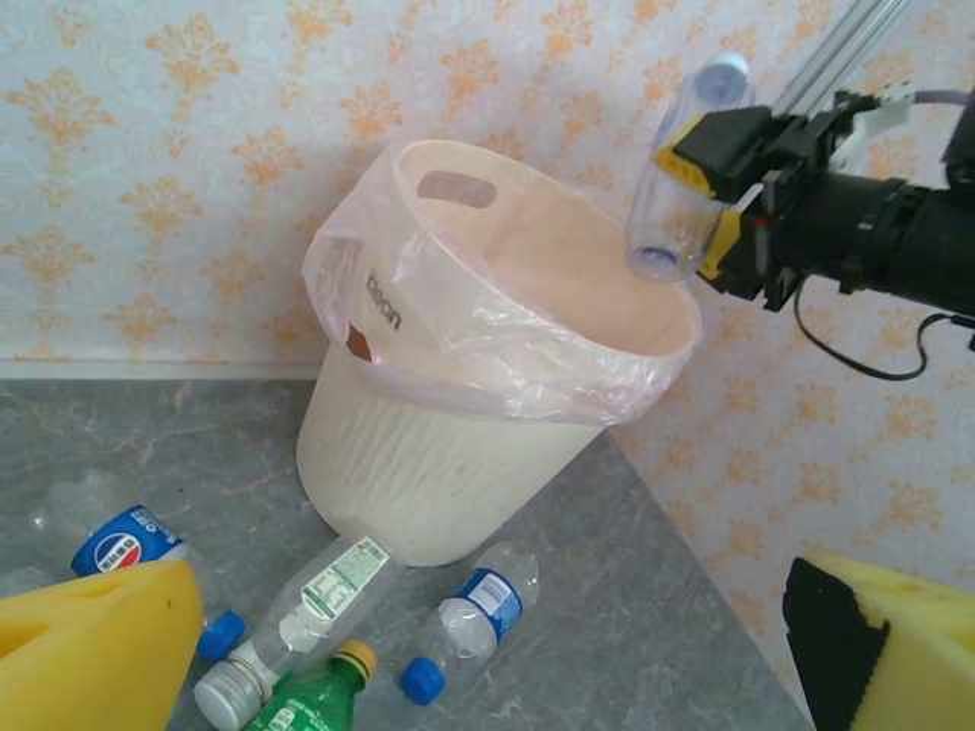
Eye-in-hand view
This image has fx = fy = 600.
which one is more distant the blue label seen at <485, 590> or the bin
blue label
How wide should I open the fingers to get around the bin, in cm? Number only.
25
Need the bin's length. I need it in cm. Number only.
37
